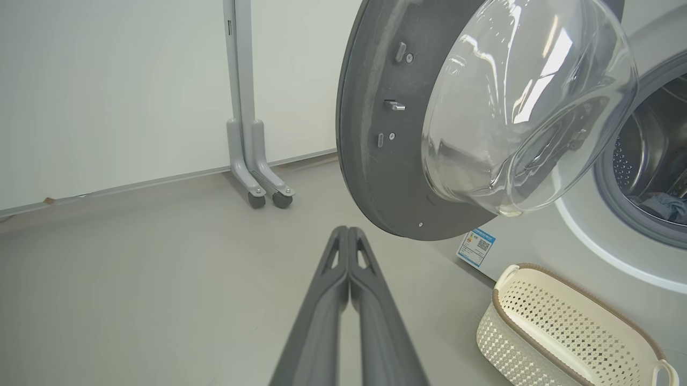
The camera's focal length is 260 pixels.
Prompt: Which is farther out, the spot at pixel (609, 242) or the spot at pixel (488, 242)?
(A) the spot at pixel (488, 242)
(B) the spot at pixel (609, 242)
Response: (A)

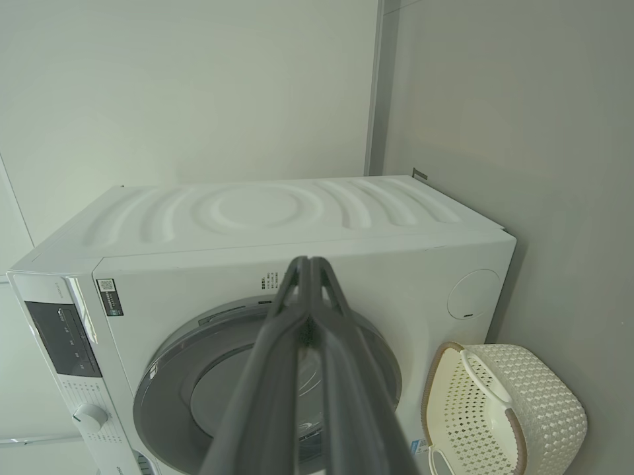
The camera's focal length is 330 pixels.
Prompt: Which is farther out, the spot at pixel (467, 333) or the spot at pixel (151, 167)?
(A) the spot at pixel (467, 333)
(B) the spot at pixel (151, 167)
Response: (B)

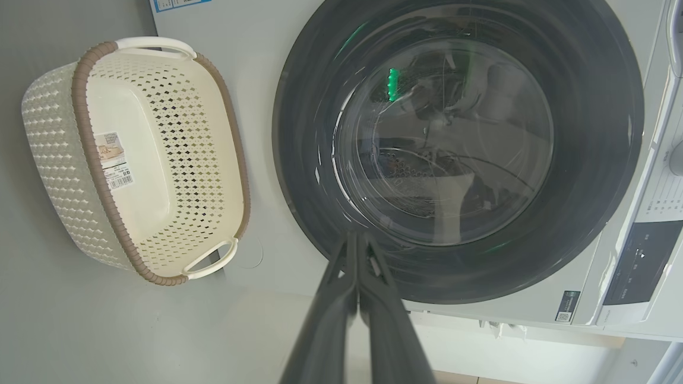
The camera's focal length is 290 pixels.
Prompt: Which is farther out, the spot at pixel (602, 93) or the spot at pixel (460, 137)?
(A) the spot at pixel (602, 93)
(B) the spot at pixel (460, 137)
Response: (B)

